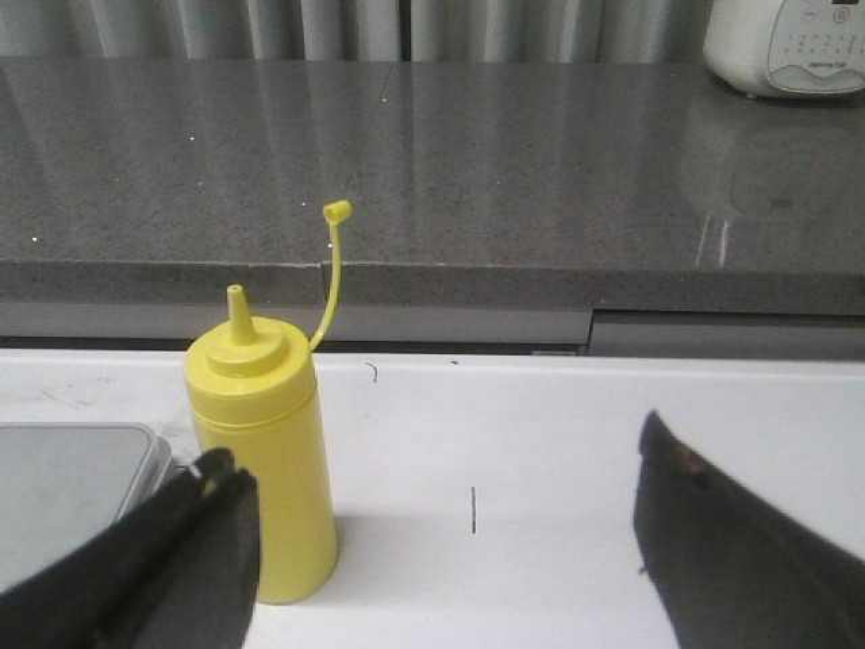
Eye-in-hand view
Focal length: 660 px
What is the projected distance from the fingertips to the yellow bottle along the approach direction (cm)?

17.8

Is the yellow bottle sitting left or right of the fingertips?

left

